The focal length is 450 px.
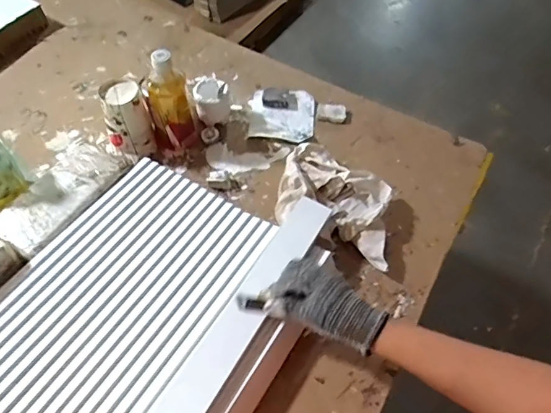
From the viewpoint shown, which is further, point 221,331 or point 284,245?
point 284,245

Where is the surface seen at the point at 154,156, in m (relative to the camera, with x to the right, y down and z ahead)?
(-0.214, -0.089, 0.792)

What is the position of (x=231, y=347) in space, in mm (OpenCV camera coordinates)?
(-54, 174, 555)

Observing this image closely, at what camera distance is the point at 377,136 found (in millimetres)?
866

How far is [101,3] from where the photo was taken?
3.505 feet

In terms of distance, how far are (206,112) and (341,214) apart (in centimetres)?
30.3

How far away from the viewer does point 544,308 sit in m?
1.520

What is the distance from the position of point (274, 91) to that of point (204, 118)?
0.152 m

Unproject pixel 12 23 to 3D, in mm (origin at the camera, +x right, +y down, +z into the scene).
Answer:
(-565, -392, 949)

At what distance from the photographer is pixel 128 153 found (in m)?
0.776

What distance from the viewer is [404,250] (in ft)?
2.353

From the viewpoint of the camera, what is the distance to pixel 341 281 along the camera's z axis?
0.535m

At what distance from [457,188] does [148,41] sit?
717 mm

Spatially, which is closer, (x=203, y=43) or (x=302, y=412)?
(x=302, y=412)

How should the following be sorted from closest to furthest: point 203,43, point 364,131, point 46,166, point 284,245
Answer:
1. point 284,245
2. point 46,166
3. point 364,131
4. point 203,43

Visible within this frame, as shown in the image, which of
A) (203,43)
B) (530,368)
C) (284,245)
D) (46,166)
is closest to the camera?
(530,368)

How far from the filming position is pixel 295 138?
838 mm

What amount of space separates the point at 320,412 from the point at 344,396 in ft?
0.120

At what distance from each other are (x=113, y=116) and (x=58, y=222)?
7.53 inches

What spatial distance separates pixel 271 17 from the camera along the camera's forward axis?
258.9 cm

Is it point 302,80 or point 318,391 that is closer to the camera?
point 318,391

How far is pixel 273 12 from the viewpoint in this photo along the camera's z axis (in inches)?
101.05

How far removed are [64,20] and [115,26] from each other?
0.397 ft
